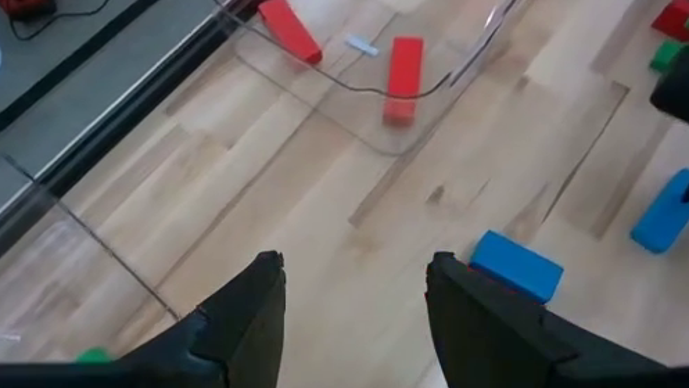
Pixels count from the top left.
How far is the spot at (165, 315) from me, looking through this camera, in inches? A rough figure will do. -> 14 inches
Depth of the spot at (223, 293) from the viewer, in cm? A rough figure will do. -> 8 centimetres
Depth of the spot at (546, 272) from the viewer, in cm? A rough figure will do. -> 34 centimetres
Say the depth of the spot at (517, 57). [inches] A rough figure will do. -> 18 inches
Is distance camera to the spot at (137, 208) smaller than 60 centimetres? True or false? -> true
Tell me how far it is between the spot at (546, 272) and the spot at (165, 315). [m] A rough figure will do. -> 0.30 metres
